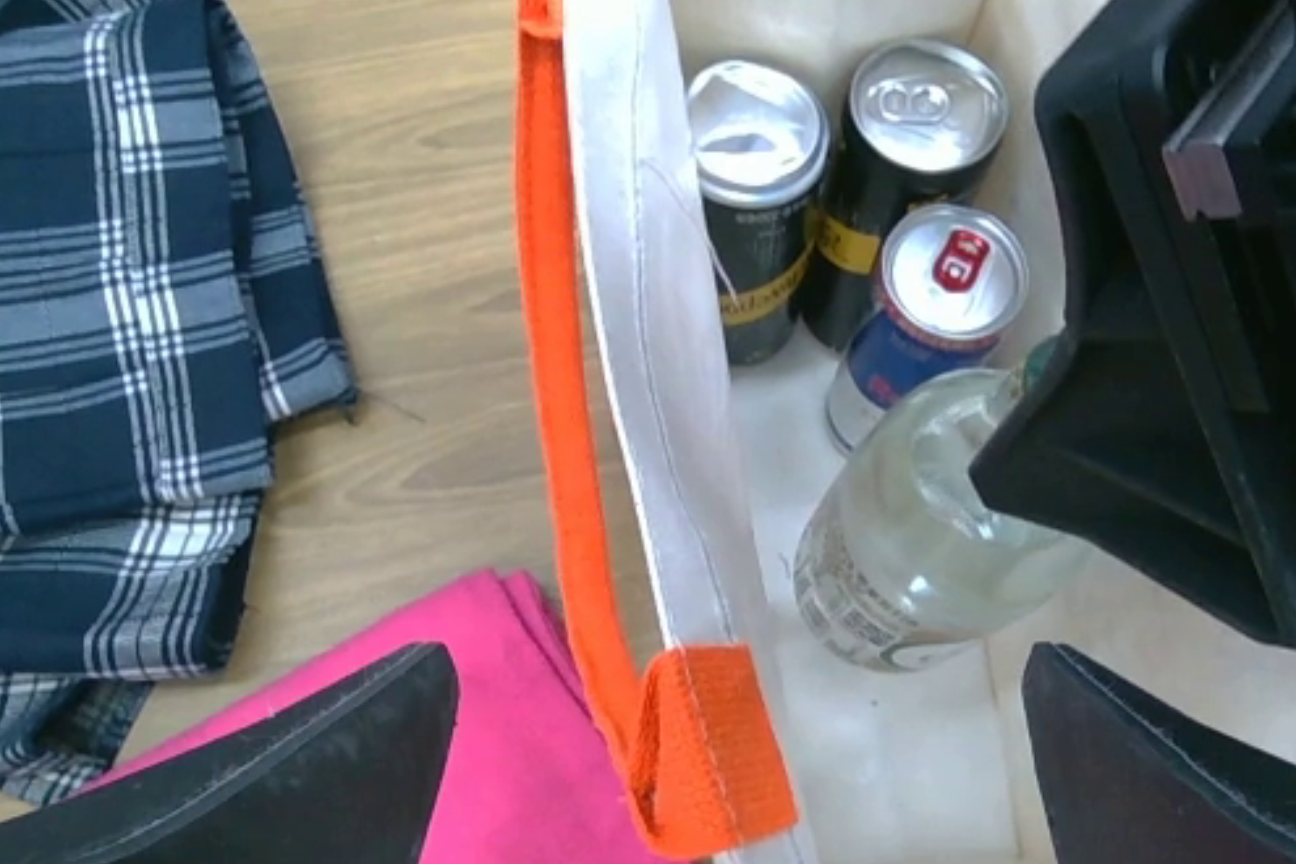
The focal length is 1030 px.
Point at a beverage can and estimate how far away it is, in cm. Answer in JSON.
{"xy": [949, 268], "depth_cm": 34.9}
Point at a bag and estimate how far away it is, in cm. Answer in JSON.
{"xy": [891, 776], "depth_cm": 43.4}
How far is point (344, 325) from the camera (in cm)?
46.1
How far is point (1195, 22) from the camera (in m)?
0.107
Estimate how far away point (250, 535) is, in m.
0.424
